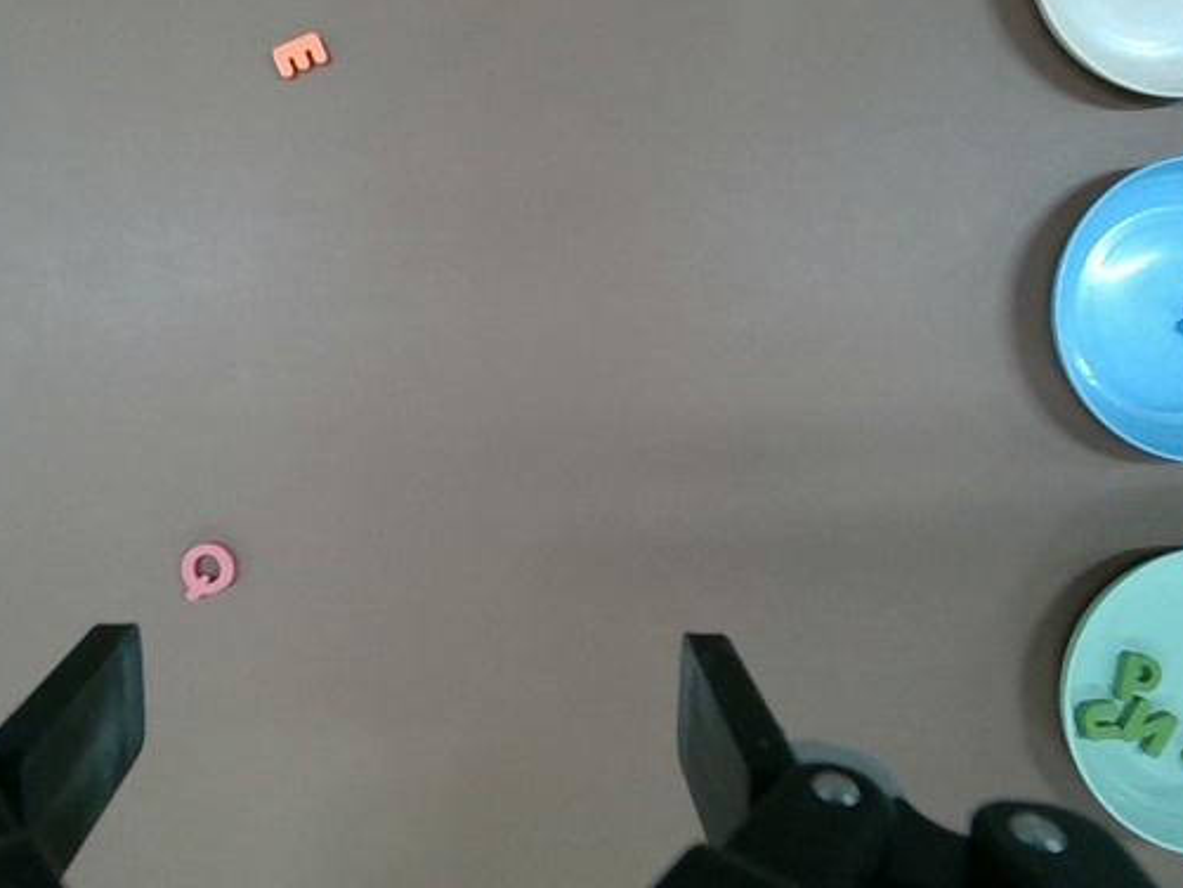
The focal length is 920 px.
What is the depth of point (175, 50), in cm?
58.4
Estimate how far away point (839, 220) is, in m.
0.60
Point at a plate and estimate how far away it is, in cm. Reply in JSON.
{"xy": [1136, 275], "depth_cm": 59.7}
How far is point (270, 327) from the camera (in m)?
0.59
